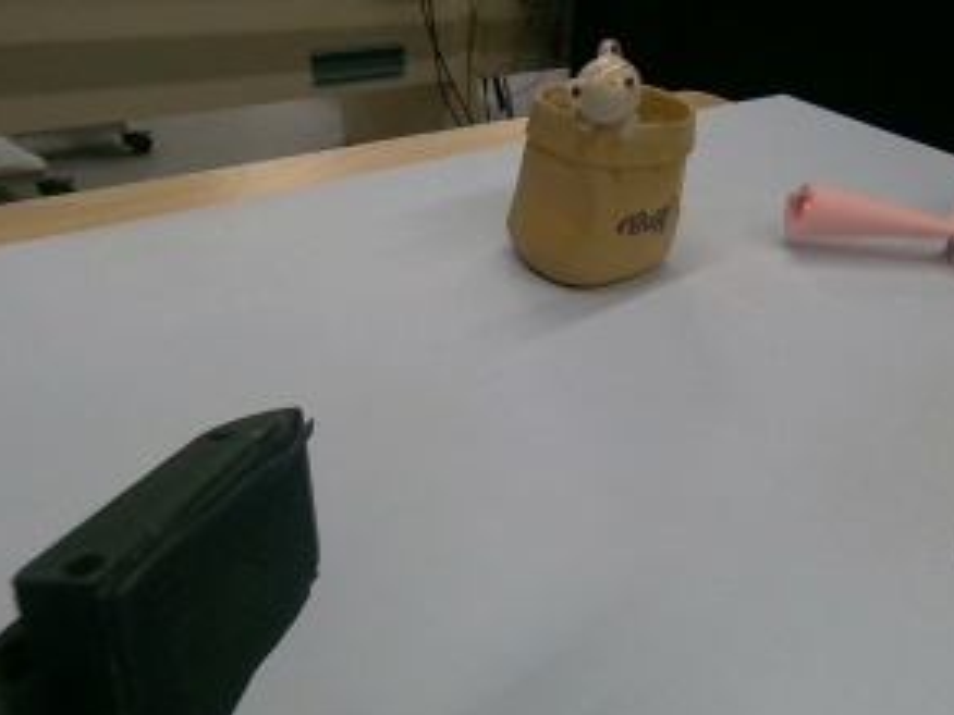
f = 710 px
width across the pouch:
74 mm
